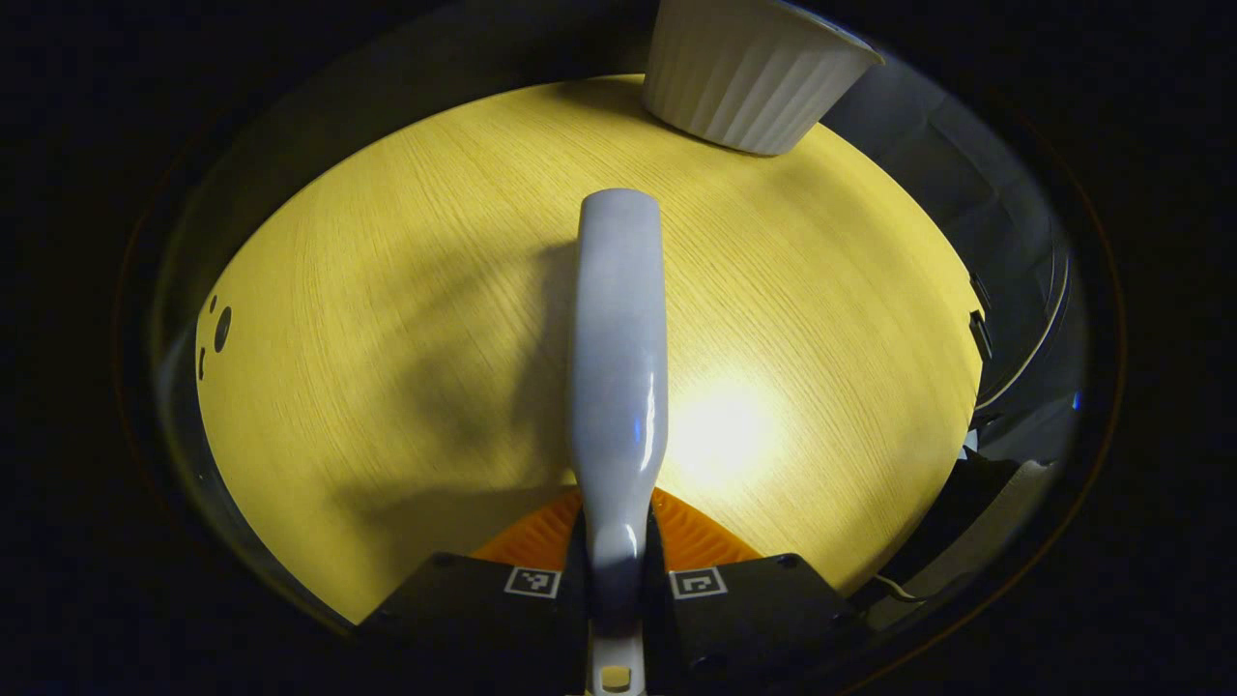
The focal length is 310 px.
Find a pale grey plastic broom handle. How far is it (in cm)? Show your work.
Pixel: (618, 358)
Opposite edges: (572, 442), (666, 442)
Span in pixels = 666 - 572 = 94 px
Physical span ≈ 3.1 cm
Distance = focal length · physical span / span in pixels = 310 · 3.1 / 94 = 10.2 cm
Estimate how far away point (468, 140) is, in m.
0.187
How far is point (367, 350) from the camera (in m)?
0.138
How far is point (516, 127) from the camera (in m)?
0.198
